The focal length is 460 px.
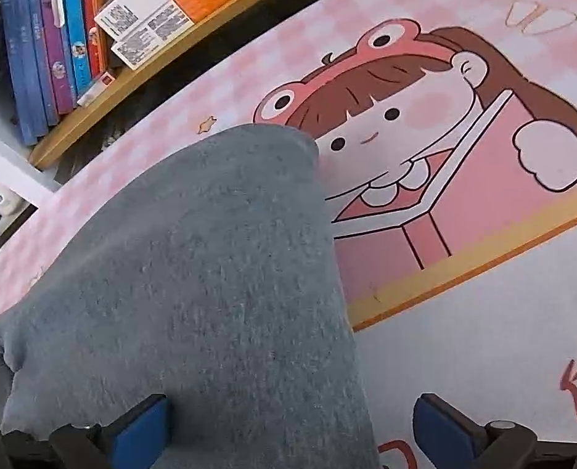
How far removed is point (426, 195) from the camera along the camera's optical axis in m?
0.213

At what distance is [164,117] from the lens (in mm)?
441

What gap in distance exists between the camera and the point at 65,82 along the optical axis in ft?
1.683

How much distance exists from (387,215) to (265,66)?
220 millimetres

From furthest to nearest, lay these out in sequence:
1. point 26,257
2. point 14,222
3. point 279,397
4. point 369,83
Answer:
1. point 14,222
2. point 26,257
3. point 369,83
4. point 279,397

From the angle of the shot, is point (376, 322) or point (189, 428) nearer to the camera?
point (189, 428)

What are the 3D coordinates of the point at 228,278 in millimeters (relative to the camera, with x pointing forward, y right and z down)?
(151, -20, 14)

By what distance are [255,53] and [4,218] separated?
1.644 ft

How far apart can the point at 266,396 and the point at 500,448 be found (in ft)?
0.227

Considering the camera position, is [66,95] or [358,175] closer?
[358,175]

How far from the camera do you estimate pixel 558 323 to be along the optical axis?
0.146 meters

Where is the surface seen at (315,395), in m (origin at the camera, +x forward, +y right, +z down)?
(0.120, 0.007, 0.044)

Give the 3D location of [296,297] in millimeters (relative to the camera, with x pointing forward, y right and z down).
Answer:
(140, 3, 19)

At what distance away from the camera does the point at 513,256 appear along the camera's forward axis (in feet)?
0.562

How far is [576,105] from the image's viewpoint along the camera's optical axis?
19.0cm

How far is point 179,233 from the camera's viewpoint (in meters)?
0.168

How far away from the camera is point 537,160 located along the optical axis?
18.8 cm

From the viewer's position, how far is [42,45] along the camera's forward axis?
1.553 ft

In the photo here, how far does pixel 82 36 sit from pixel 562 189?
0.517 meters

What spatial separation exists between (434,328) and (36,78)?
1.821 ft

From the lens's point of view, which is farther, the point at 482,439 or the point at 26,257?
the point at 26,257

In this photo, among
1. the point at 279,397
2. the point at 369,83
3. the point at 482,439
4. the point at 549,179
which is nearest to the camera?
the point at 482,439

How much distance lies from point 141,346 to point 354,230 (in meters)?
0.119
